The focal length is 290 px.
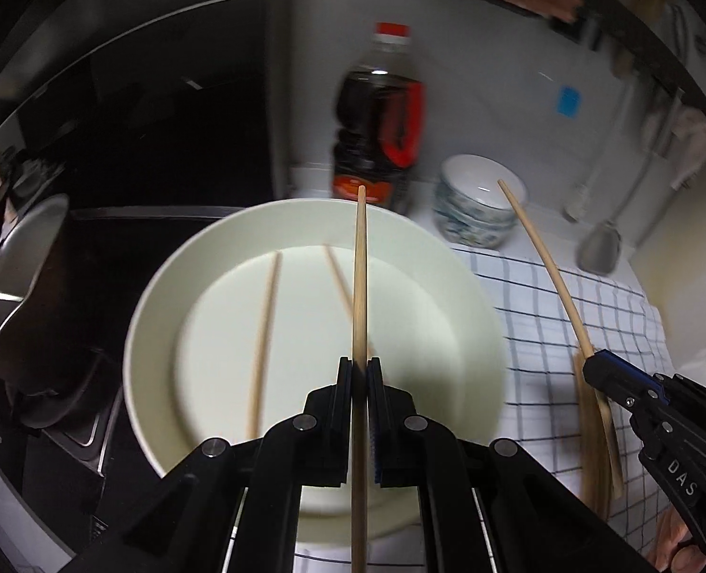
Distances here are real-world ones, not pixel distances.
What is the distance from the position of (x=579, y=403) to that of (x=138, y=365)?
44.2 cm

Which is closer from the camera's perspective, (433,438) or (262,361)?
(433,438)

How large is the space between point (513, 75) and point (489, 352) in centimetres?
34.9

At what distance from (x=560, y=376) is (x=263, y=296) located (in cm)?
34.4

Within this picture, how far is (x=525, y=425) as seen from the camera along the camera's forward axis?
0.233 m

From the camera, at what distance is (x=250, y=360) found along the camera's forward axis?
0.234 metres

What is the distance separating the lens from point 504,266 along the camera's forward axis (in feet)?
1.124

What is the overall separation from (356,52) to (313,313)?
31.9cm

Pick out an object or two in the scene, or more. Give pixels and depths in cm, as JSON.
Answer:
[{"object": "white plate", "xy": [468, 299], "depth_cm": 24.4}]

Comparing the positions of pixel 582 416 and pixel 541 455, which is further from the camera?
pixel 582 416

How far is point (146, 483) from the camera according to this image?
6.55 inches

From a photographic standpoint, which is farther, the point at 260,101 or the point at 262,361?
the point at 260,101

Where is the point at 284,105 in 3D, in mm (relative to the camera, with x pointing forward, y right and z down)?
(319, -90, -235)

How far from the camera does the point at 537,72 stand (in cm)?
24.7

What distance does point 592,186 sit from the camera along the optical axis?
348 millimetres

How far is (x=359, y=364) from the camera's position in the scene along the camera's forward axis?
0.128 meters

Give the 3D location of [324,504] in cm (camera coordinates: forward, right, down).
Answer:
(16.6, -2.2, 15.6)

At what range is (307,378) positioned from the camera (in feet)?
0.751
